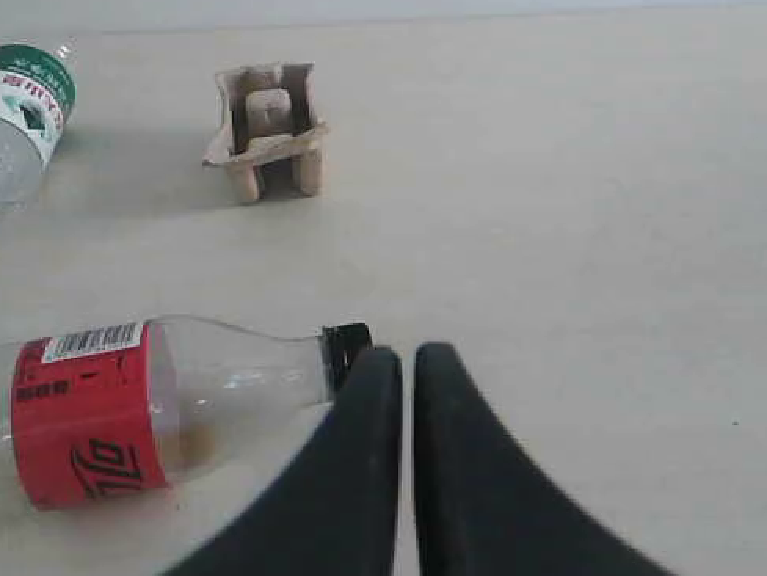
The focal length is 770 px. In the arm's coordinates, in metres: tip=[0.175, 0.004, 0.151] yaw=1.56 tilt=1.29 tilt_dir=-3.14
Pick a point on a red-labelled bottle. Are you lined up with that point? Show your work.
Red-labelled bottle: at (118, 405)
Where the gripper would land if lowered straight down: below the picture
Error right in the picture ≈ -0.106 m
Error up in the picture ≈ 0.097 m
Picture right, in the arm's axes = (cos(yaw), sin(yaw)) = (cos(1.56), sin(1.56)) = (0.011, 1.000)
Picture up, in the arm's axes = (-sin(yaw), cos(yaw)) = (-1.000, 0.011)
Move = error right × picture right + error up × picture up = -0.106 × (0.011, 1.000) + 0.097 × (-1.000, 0.011) = (-0.098, -0.105) m
New position = tip + move = (0.175, 0.004) + (-0.098, -0.105) = (0.077, -0.101) m
Distance to move = √((-0.098)² + (-0.105)²) = 0.144 m
Lined up (within 0.02 m)? 0.144 ≥ 0.02, so no
